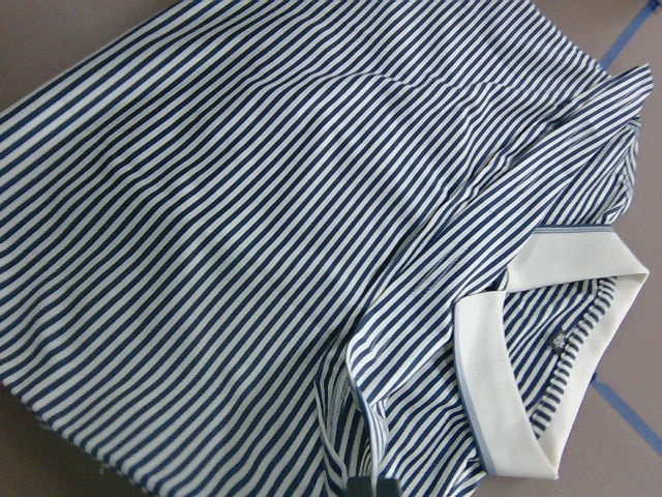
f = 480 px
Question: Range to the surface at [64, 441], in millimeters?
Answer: 225 millimeters

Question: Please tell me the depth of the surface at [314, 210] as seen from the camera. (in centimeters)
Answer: 29 centimeters

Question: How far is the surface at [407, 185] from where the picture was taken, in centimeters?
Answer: 31 centimeters

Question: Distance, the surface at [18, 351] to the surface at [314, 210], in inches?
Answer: 7 inches

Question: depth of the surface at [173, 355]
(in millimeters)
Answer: 241 millimeters

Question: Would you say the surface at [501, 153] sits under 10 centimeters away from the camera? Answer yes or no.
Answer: No

